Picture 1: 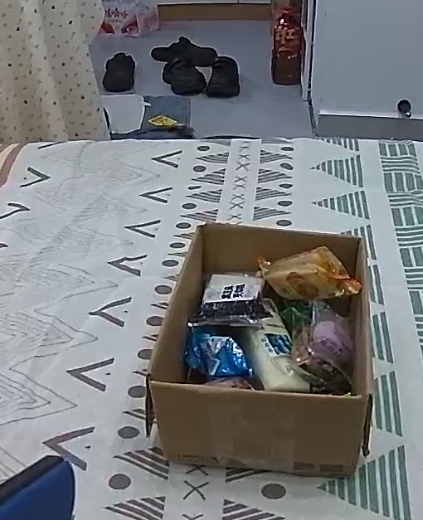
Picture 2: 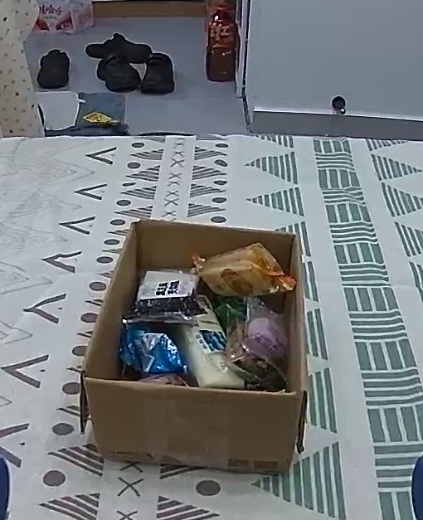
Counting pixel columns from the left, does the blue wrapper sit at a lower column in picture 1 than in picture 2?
No
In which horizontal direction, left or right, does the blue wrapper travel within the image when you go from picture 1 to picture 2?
Left
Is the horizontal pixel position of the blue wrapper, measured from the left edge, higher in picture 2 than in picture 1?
No
